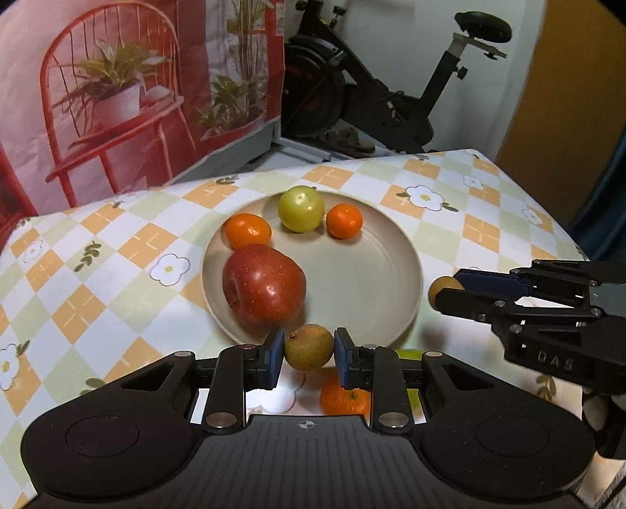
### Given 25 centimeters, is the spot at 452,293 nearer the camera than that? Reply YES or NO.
YES.

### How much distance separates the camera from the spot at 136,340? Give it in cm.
22.2 centimeters.

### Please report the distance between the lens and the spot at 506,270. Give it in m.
0.291 meters.

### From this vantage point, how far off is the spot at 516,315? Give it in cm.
12.8 centimeters.

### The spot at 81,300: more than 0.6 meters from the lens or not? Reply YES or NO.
NO.

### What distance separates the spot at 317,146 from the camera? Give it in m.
1.311 meters.

